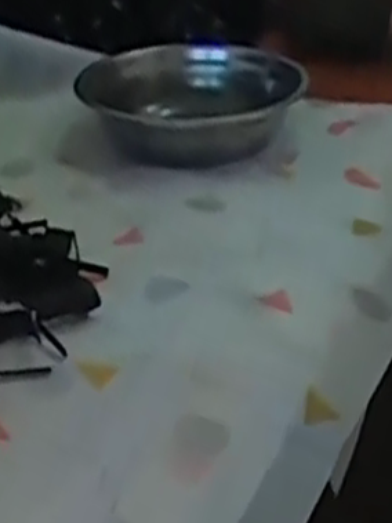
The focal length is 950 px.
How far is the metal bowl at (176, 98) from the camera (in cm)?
89.8
